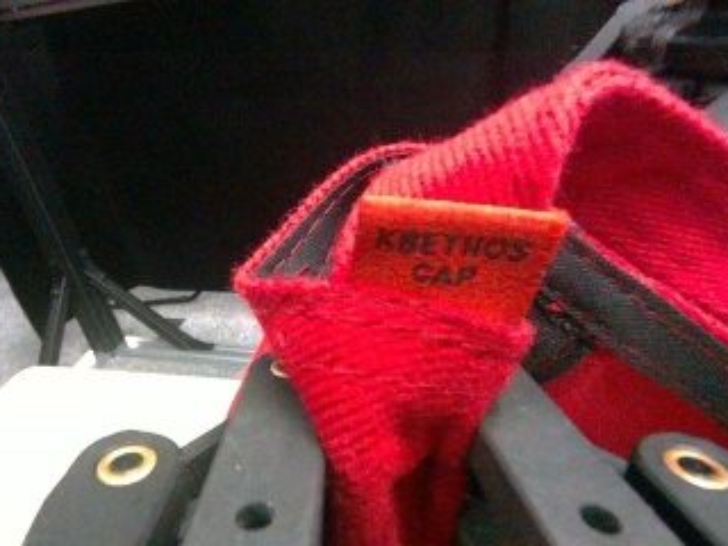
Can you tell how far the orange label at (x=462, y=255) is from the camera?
~0.063 metres

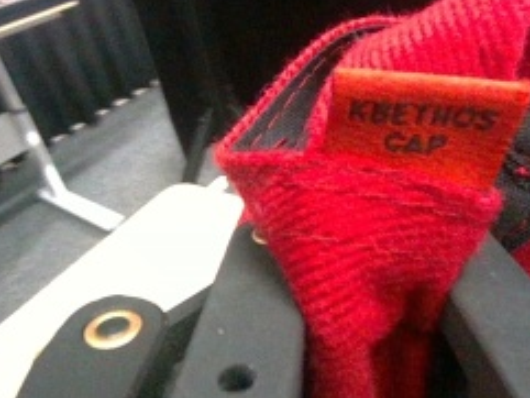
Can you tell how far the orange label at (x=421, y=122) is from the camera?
~0.062 metres

